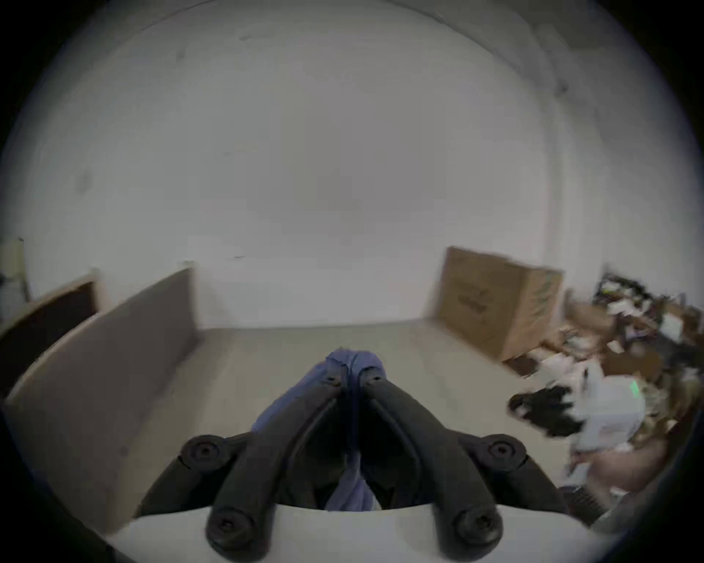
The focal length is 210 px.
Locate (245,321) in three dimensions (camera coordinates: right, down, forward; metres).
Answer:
(-0.591, 0.216, 1.042)

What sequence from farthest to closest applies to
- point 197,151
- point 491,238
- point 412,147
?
1. point 491,238
2. point 412,147
3. point 197,151

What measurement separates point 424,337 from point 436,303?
1.140 ft

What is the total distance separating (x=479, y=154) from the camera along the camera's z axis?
1.140 metres

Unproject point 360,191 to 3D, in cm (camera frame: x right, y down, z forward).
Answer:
(4.2, -48.0, 103.7)

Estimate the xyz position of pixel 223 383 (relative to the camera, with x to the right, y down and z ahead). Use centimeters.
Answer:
(-48.3, 37.8, 62.8)

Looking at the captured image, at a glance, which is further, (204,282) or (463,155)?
(463,155)

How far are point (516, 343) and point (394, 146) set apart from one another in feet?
4.140

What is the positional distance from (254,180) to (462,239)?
4.339 ft

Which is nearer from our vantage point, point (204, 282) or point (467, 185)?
point (204, 282)

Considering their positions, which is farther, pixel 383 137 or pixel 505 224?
pixel 505 224

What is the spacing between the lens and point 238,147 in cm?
80.4

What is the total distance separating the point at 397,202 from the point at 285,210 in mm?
612

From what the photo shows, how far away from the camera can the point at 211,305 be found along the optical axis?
969mm

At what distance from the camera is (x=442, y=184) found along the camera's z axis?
114.3 cm

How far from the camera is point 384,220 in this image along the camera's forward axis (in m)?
1.114

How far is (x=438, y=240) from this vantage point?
1241mm

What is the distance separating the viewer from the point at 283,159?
35.05 inches

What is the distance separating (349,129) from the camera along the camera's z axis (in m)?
0.923

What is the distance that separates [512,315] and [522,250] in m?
1.210

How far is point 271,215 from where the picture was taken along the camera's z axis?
0.951 metres

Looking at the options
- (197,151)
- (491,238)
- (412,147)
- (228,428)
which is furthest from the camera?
(491,238)

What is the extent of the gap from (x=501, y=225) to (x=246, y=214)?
1782 millimetres
